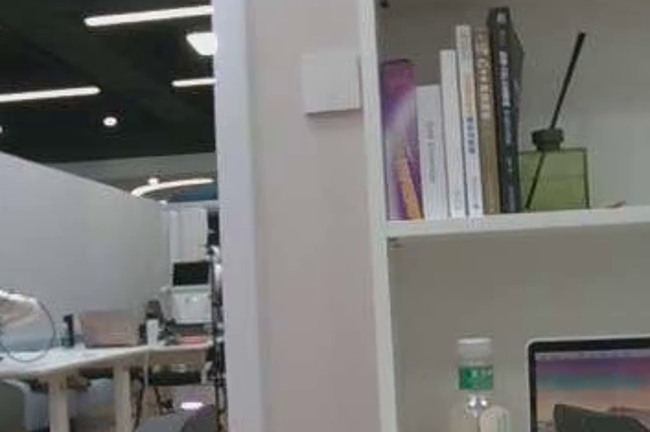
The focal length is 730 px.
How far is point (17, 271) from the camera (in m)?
5.35
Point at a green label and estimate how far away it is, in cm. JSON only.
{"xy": [475, 379], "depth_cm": 82.9}
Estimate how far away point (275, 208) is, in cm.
110.2
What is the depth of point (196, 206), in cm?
672.2
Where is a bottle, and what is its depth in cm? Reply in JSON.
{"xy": [479, 425], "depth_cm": 83.0}
